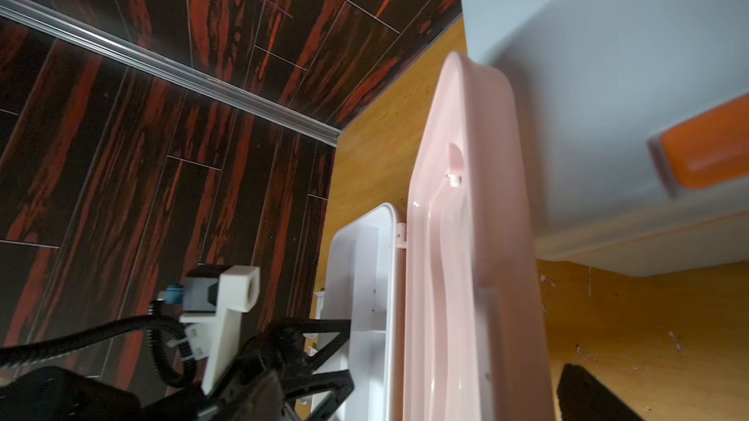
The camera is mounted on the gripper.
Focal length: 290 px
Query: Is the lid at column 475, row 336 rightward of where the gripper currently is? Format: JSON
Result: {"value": true}
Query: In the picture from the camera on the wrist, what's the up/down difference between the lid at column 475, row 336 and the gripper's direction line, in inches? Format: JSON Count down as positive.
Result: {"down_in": -0.9}
